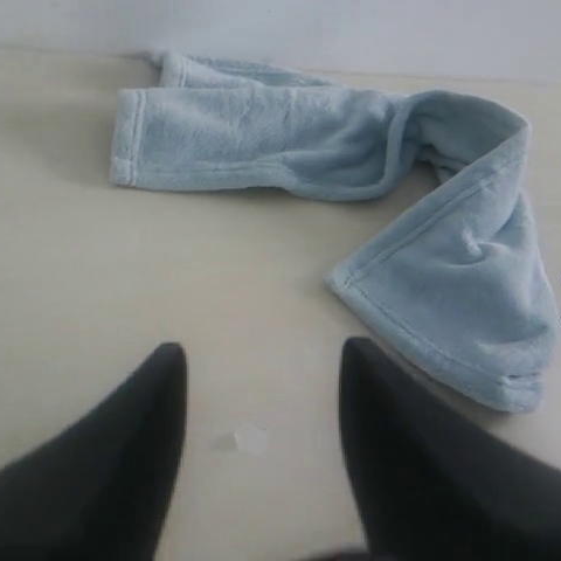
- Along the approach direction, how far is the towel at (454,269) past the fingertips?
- 30.9 centimetres more.
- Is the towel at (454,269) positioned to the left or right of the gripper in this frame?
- The towel at (454,269)? right.
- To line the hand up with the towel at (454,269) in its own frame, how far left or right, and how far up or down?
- The gripper should go 14.3 centimetres to the right and 9.4 centimetres down.
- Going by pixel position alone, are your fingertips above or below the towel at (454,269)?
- The fingertips appear below the towel at (454,269) in the photo.
